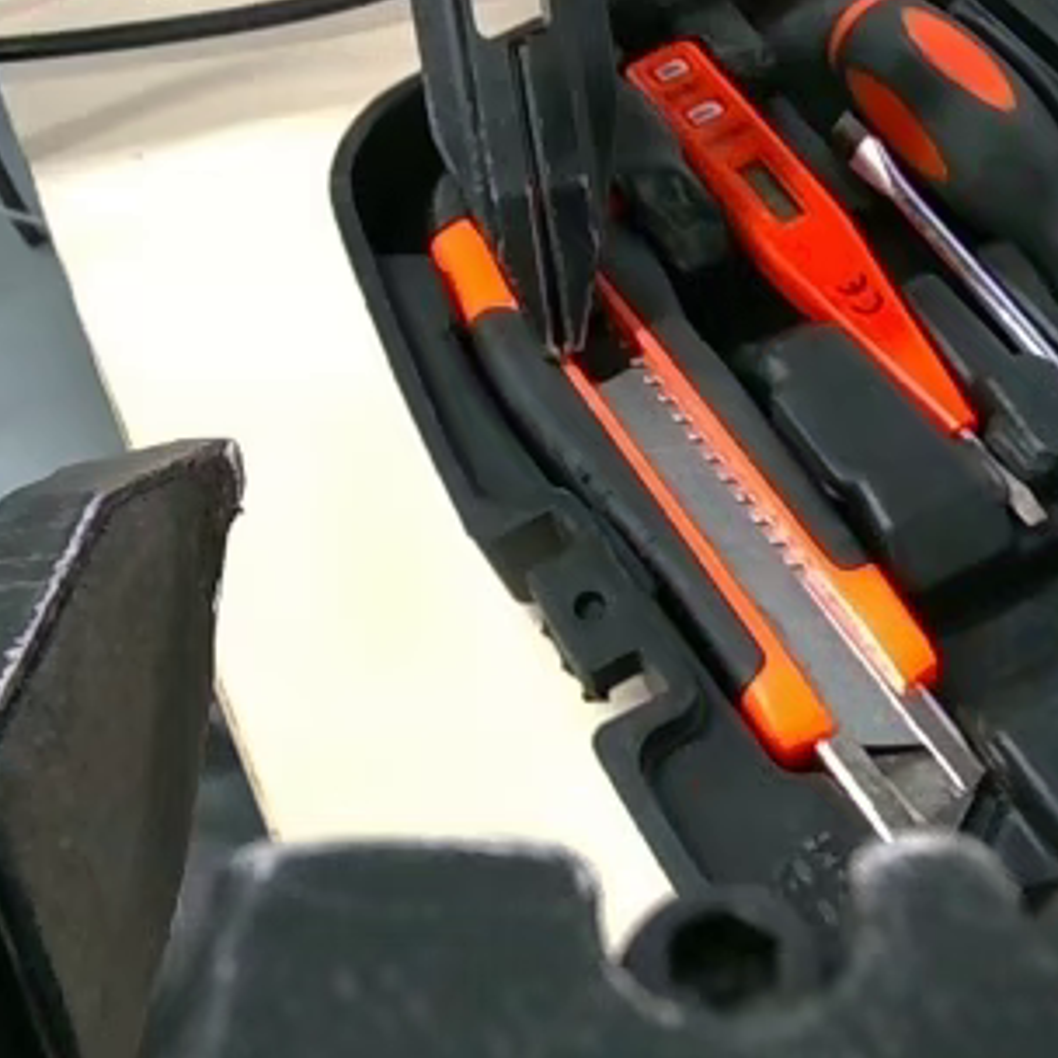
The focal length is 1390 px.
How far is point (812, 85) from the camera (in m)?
0.276
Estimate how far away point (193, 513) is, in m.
0.093
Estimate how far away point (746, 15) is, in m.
0.285
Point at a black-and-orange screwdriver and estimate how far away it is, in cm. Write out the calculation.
Location: (791, 227)
Edge pixels: (810, 316), (878, 261)
Apparent size = sqrt((878 - 810)^2 + (316 - 261)^2) = 87 px
Real size: about 1.5 cm
Distance = focal length * real size / apparent size = 1390 * 1.5 / 87 = 24.0 cm
